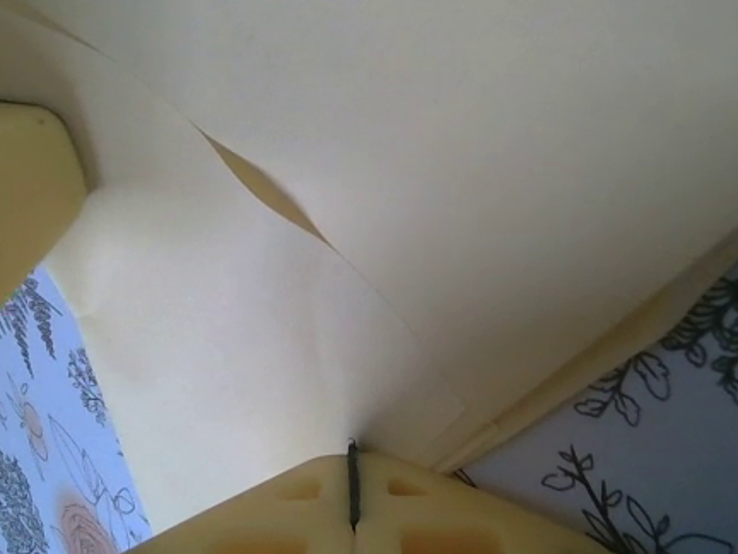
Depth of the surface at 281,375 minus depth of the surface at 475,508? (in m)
0.021 m
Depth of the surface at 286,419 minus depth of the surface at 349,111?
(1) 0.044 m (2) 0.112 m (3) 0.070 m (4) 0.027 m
(4) 0.027 m
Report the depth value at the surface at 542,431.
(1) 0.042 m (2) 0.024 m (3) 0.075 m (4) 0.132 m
(3) 0.075 m
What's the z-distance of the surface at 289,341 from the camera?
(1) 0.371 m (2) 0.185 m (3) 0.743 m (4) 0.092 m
(4) 0.092 m
